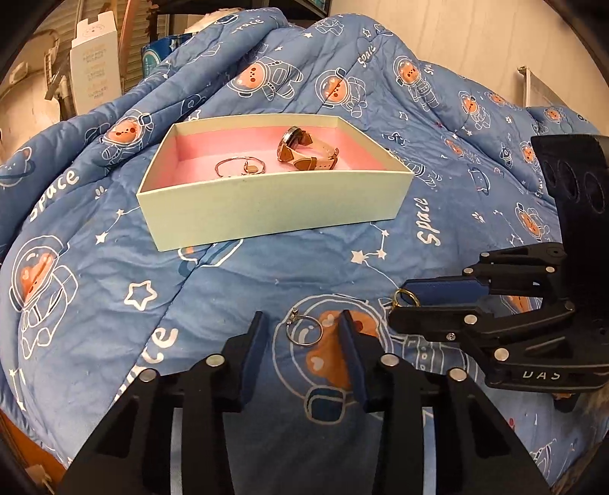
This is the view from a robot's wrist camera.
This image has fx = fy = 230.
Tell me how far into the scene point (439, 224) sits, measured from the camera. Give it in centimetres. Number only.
20.3
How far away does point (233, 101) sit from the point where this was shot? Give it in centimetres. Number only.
27.2
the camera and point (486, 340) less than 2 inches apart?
no
